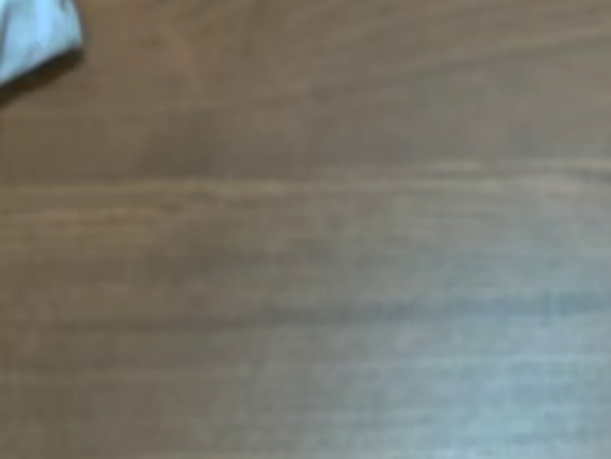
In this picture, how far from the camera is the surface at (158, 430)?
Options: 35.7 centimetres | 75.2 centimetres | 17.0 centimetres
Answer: 35.7 centimetres
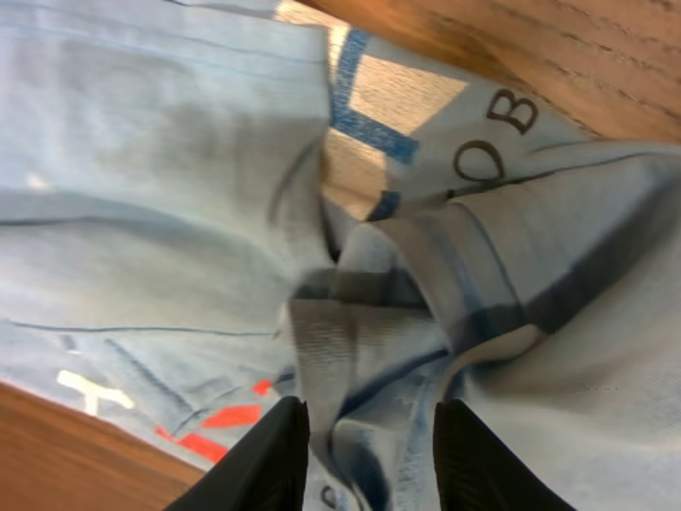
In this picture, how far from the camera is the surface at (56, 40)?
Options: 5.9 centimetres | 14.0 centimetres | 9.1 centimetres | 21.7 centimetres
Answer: 14.0 centimetres
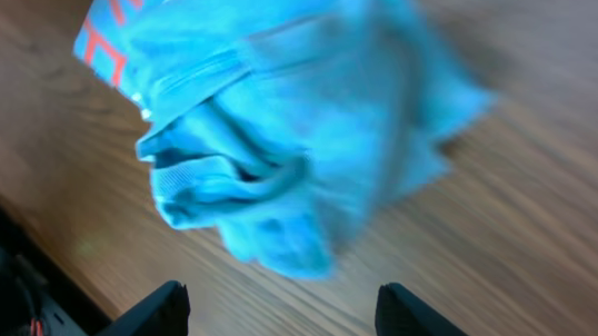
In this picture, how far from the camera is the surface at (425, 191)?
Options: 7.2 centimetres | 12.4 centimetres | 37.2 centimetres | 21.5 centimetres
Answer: 21.5 centimetres
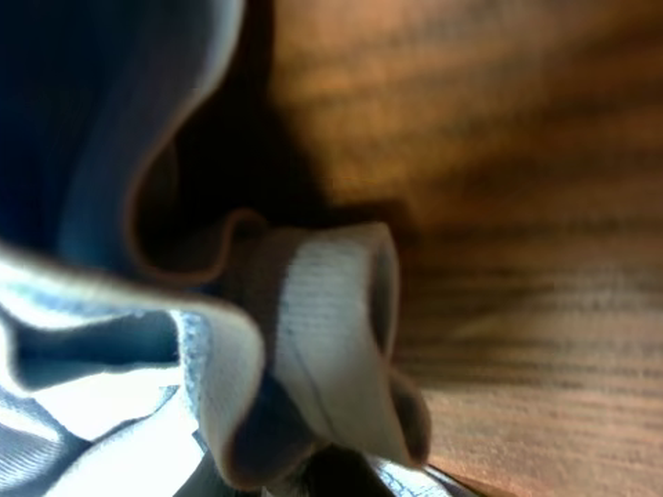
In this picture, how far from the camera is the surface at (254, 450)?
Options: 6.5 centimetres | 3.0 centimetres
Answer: 6.5 centimetres
